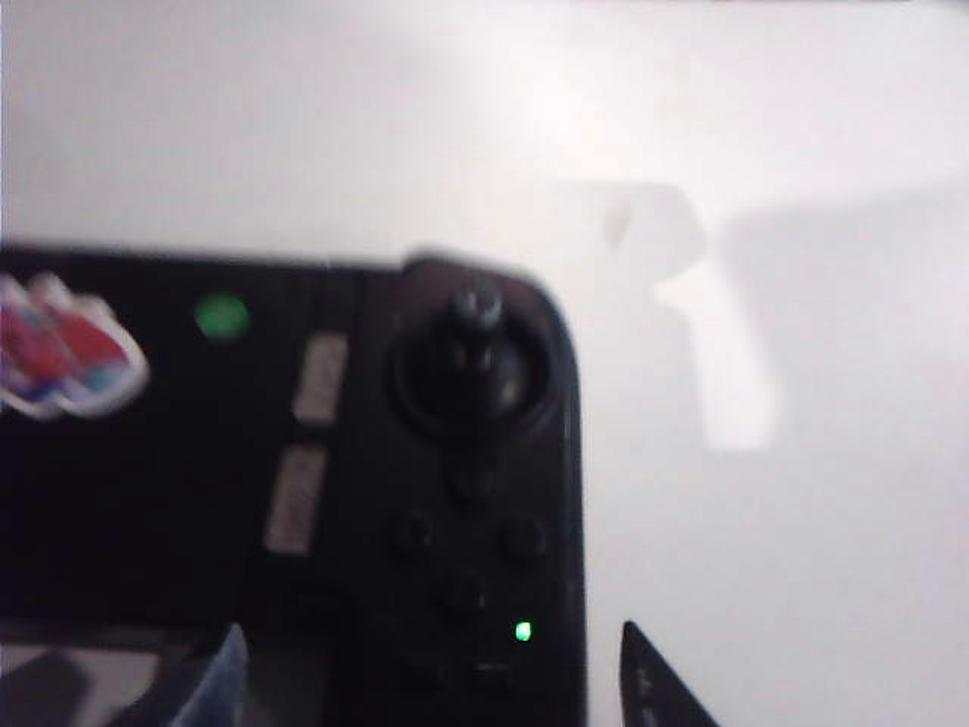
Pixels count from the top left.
Operator: Please determine the vector pointing from the gripper's fingertips to the remote control, with components in cm along the camera axes (x right, y up, z backward).
Robot: (-2.2, 2.0, -3.0)
Operator: Describe the red-and-white sticker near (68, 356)'s position with the gripper's fingertips as the reference point: three values x, y, z in cm, camera axes x right, y up, z backward.
Robot: (-7.5, 3.8, -4.2)
